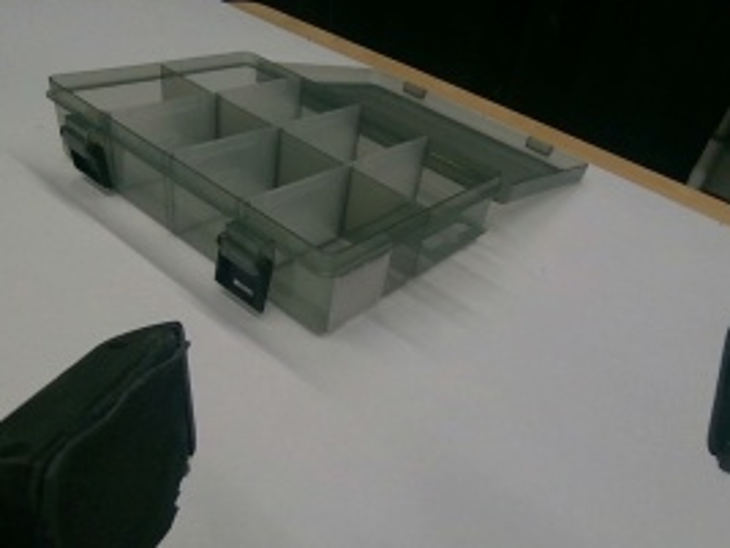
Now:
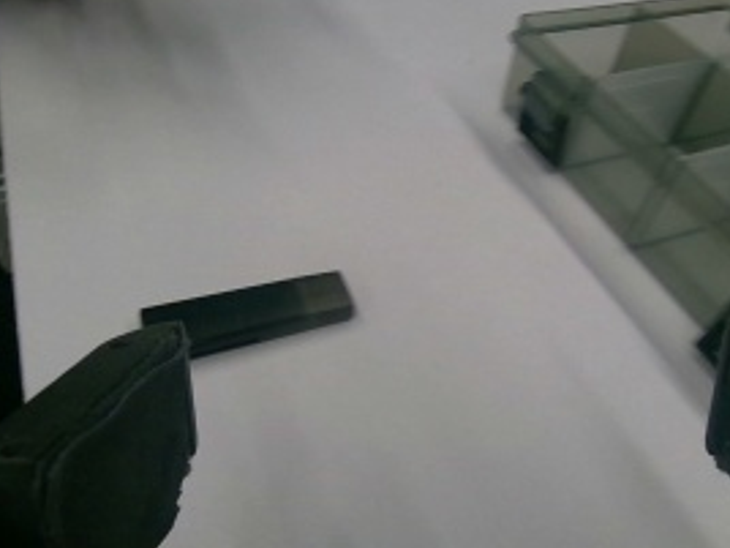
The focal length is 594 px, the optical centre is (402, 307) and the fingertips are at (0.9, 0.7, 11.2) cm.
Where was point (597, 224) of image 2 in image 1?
[151, 224]
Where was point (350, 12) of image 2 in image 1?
out of view
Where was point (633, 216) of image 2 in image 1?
[168, 209]
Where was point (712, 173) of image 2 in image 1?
[207, 164]
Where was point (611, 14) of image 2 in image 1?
[141, 73]
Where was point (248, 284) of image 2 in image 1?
out of view
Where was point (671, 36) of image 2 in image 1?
[190, 84]
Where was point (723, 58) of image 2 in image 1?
[221, 91]
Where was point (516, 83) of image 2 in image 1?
[59, 130]
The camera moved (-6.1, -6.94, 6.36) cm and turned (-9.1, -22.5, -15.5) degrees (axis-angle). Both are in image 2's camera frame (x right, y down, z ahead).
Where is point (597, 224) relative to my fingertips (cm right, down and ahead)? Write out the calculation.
In image 1: (151, 224)
Lens distortion: small
With the camera's turn undone = (151, 224) rotated by (9.1, 22.5, 15.5) degrees = (433, 103)
Parallax in x = 433 - 597 = -164 px
Pixels from centre = 433 - 402 = 31 px
Depth = (focal length * move right - pixels from centre * move ahead) / parallax = (594 * (-6.1) - 31 * 6.36) / (-164) = (-3623.4 - 197.16) / (-164) = -3820.56 / (-164) = 23.3 cm
Right of the camera = (x - centre x) * depth / focal length = (597 - 402) * 23.3 / 594 = 7.6 cm
Down from the camera = (y - centre y) * depth / focal length = (224 - 307) * 23.3 / 594 = -3.3 cm
From the fingertips = (right, down, depth) - fingertips = (7.6, -3.3, 23.3) - (0.9, 0.7, 11.2) = (6.7, -4.0, 12.1) cm
Between the fingers? no
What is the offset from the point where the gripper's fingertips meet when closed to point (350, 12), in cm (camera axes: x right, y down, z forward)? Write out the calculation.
In image 1: out of view, so can't triangulate
Estimated depth ~ 31.4 cm
Right of the camera = (x - centre x) * depth / focal length = (350 - 402) * 31.4 / 594 = -2.7 cm
Down from the camera = (y - centre y) * depth / focal length = (12 - 307) * 31.4 / 594 = -15.6 cm
From the fingertips = (right, down, depth) - fingertips = (-2.7, -15.6, 31.4) - (0.9, 0.7, 11.2) = (-3.6, -16.3, 20.2) cm
Between the fingers? no
